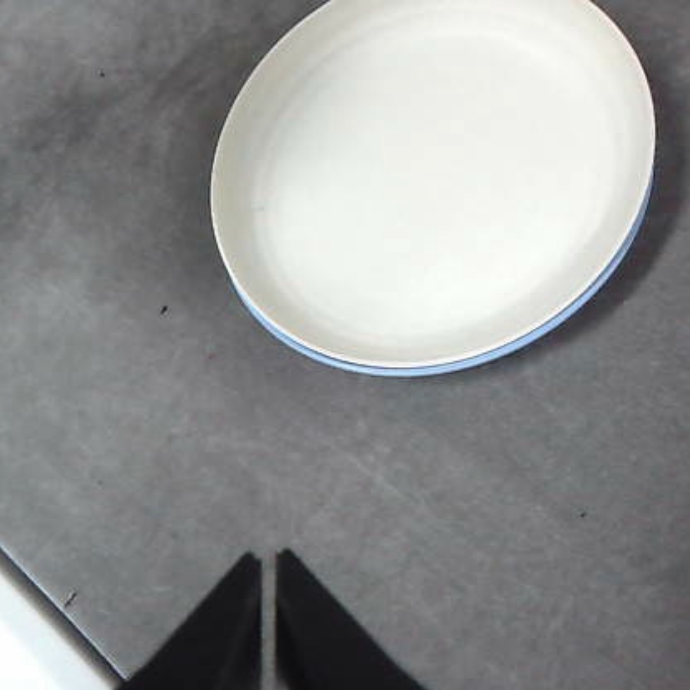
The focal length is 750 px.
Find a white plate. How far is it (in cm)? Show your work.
Location: (434, 165)
Opposite edges: (211, 187), (649, 187)
Apparent size = 649 - 211 = 438 px
Actual size ≈ 20.2 cm
Distance = focal length * actual size / apparent size = 750 * 20.2 / 438 = 34.6 cm
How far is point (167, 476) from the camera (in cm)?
37.7
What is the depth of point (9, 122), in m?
0.497
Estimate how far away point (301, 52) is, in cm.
41.0
